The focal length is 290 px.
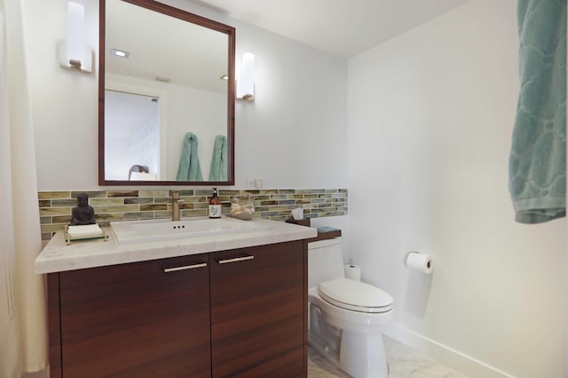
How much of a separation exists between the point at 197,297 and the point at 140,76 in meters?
1.26

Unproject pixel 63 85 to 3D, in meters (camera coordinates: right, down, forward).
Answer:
(-1.09, -0.51, 1.44)

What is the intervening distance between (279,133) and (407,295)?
151cm

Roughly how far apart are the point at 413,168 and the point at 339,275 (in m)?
0.94

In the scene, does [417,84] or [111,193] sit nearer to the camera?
[111,193]

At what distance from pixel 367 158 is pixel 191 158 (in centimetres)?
140

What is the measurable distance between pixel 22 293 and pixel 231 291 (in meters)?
0.77

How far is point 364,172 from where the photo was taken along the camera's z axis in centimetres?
244

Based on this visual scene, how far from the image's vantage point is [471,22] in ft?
5.78

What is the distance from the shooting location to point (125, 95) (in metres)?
1.60

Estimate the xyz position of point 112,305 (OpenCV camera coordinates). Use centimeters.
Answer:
(-58, 40, 100)

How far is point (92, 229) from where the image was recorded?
1.22m

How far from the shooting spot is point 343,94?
8.41 feet

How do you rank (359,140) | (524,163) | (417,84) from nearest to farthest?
(524,163) → (417,84) → (359,140)

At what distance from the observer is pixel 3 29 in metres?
1.09

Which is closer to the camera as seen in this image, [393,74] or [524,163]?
[524,163]

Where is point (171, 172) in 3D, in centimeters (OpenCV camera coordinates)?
(-67, -10, 174)

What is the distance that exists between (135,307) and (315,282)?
51.5 inches

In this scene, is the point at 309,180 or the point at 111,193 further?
the point at 309,180

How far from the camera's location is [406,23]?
2.02 metres

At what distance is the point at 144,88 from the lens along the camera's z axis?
5.44 feet

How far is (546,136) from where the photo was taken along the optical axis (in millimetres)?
596

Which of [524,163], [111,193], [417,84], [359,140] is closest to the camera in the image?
[524,163]
